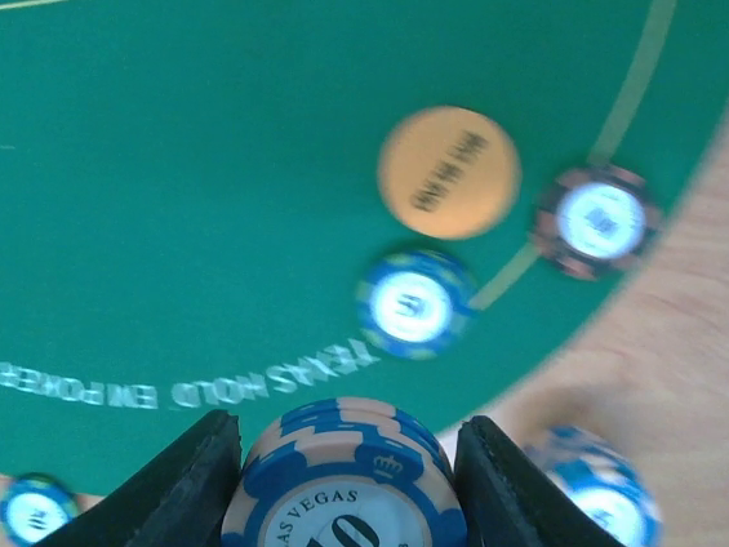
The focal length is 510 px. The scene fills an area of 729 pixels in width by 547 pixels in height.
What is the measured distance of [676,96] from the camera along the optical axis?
187mm

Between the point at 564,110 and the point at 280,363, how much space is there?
14.8 centimetres

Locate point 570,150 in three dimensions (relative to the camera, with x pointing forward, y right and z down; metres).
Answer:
(0.191, 0.078, -0.046)

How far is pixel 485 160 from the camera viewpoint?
0.190 m

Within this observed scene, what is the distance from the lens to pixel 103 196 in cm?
20.3

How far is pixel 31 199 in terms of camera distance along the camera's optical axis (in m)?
0.205

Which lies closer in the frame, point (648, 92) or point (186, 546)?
point (186, 546)

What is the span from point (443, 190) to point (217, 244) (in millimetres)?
92

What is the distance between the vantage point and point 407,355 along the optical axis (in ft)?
0.644

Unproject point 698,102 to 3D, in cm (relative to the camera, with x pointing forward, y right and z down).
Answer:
(18.7, 12.3, -6.3)

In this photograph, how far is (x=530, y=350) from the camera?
0.204 metres

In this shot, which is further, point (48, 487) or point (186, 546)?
point (48, 487)

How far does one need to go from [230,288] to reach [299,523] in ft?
0.457

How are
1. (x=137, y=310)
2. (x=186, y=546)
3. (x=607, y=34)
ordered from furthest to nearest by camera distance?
(x=137, y=310)
(x=607, y=34)
(x=186, y=546)

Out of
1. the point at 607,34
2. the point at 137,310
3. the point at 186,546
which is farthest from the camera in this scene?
the point at 137,310

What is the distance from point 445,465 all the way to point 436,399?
0.126m

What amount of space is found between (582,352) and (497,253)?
54mm

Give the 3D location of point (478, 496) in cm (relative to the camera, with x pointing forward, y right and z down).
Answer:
(7.6, 1.7, 3.3)

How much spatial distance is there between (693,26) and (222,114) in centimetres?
17.7

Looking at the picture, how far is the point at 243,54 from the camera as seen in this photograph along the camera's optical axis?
192 millimetres

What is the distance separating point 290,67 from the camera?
192mm

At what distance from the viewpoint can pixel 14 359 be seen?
0.215 metres

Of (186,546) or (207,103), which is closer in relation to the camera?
(186,546)
